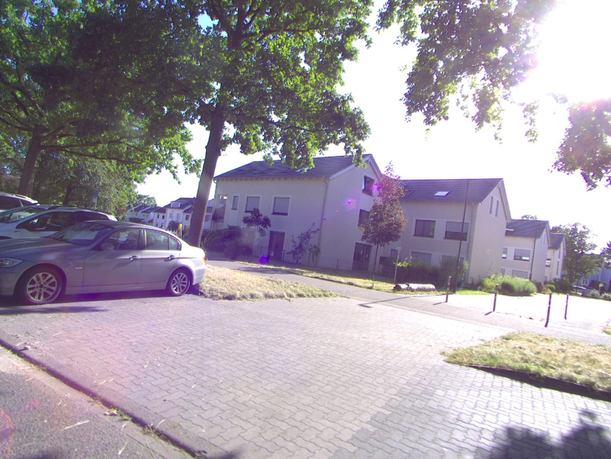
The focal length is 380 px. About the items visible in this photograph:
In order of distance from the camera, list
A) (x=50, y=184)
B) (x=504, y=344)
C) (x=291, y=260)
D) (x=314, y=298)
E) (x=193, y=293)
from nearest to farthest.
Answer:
(x=504, y=344), (x=193, y=293), (x=314, y=298), (x=291, y=260), (x=50, y=184)

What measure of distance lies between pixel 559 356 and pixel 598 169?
3.66 m

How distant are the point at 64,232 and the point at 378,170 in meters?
29.6

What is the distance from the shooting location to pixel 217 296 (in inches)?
337

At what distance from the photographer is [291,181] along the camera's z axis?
1259 inches

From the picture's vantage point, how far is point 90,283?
6393 millimetres

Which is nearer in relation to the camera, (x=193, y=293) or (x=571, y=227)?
(x=193, y=293)

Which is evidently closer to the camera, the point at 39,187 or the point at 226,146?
the point at 226,146

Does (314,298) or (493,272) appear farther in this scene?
(493,272)

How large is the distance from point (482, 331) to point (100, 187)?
35682mm

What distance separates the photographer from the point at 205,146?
12.4 m

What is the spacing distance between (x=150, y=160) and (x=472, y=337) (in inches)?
750

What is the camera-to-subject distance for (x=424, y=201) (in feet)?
112

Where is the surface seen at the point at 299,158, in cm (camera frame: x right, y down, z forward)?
(-22, -258, 1446)

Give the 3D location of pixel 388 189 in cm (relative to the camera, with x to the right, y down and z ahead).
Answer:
(608, -284, 2817)

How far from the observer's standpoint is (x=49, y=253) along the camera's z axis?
585 centimetres

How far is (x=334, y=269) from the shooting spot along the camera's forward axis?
2755cm

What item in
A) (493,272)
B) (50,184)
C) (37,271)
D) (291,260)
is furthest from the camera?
(50,184)

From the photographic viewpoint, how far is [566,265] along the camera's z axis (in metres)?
75.7

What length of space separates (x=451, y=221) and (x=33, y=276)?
31842mm

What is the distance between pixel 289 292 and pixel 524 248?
170ft

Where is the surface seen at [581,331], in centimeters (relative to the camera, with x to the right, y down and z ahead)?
(851, 302, 1186)

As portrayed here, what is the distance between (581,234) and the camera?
75.5 metres
